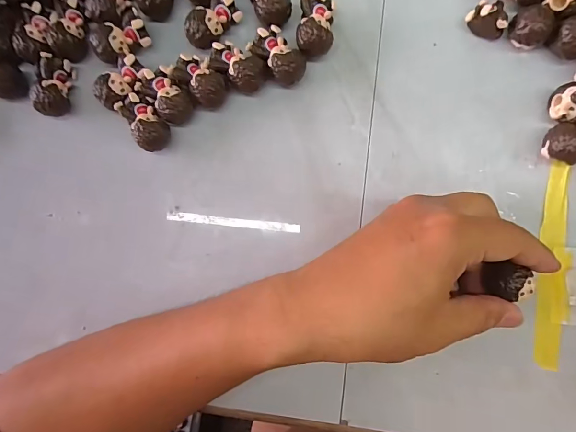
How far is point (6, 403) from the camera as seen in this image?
20.7 centimetres

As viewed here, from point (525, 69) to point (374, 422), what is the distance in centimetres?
26.0

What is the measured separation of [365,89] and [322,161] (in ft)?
0.193

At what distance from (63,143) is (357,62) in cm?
22.6

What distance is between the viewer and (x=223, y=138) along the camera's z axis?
0.276m

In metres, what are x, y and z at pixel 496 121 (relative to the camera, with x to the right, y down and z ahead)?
(0.140, -0.064, 0.256)

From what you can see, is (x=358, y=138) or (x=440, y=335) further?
(x=358, y=138)

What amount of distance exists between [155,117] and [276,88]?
3.42 inches

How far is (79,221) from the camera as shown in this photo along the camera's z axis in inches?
11.03

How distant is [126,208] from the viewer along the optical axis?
28.1cm

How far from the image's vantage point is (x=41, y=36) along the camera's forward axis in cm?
26.9

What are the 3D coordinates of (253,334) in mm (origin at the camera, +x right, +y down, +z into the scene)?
(-17, 58, 186)

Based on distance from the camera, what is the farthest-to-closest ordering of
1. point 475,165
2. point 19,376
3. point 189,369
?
point 475,165, point 19,376, point 189,369

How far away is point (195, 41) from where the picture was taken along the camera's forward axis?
0.262 meters

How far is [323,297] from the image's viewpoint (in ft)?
0.614

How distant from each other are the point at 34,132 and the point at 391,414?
0.330m

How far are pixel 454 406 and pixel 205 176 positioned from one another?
0.757ft

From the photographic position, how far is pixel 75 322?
0.908 feet

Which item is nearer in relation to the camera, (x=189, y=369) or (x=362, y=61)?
(x=189, y=369)

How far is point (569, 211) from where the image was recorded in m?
0.250

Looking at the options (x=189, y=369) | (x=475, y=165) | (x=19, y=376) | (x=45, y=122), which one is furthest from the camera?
(x=45, y=122)

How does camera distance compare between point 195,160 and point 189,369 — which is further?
point 195,160

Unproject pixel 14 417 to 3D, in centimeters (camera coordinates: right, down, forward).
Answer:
(-14.7, 10.8, 20.2)
